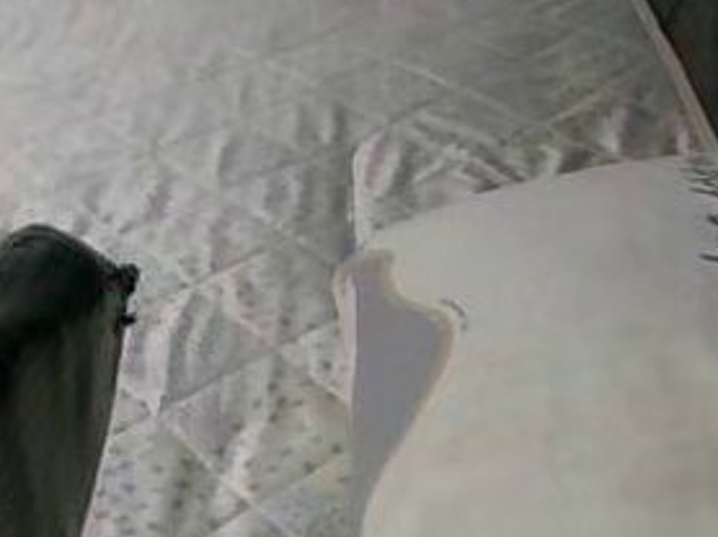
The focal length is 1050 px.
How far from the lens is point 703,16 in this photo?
36.30 inches

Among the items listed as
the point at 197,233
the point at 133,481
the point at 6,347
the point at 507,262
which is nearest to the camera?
the point at 6,347

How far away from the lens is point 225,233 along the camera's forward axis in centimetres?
81.5

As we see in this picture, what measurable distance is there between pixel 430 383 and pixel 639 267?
0.110m

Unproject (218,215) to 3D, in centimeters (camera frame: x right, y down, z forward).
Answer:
(-11.0, -4.1, 83.5)

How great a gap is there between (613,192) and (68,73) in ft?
2.155

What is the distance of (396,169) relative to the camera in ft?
2.896

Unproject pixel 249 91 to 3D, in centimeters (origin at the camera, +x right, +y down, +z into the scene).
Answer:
(-10.3, -16.7, 100.3)

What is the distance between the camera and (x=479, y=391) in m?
0.456

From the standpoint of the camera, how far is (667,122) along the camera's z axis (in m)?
0.923

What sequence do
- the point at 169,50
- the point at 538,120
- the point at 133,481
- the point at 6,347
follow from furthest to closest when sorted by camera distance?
the point at 169,50
the point at 538,120
the point at 133,481
the point at 6,347

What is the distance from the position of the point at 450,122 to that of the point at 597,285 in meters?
0.483

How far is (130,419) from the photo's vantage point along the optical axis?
0.654 meters

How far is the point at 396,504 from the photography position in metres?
0.438

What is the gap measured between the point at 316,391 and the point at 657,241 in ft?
0.838

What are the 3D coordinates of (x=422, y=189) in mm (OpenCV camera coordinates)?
(52, -64, 856)

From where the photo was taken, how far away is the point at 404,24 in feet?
3.646

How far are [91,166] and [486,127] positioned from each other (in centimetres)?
34.2

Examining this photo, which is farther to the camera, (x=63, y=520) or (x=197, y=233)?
(x=197, y=233)

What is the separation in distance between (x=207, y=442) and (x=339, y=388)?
0.091 m

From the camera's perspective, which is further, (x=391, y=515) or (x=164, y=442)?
(x=164, y=442)

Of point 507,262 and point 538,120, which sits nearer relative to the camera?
point 507,262

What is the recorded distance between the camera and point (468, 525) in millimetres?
403
